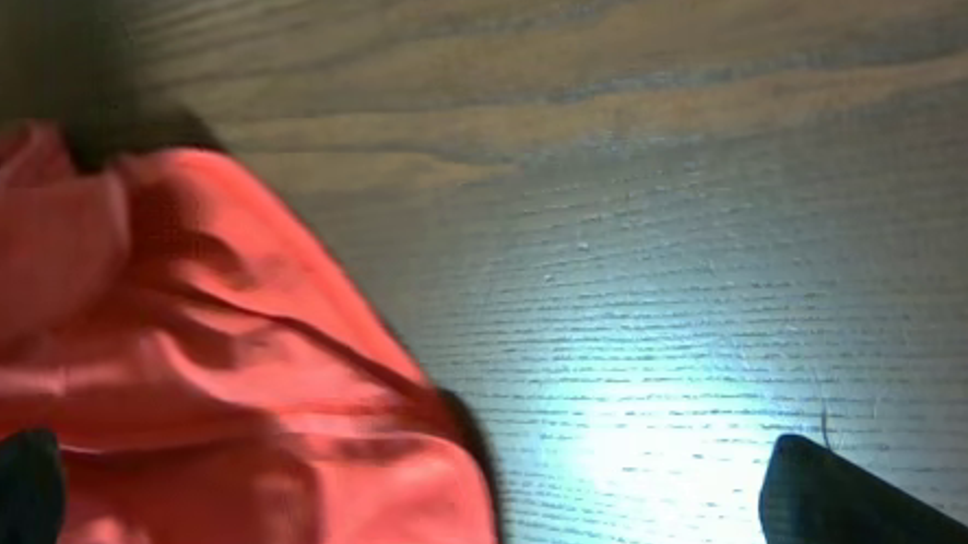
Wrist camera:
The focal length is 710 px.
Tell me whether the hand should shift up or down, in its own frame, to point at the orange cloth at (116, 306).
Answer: down
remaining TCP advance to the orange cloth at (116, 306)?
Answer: ~18.7 cm
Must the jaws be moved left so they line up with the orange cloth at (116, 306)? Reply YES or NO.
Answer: YES
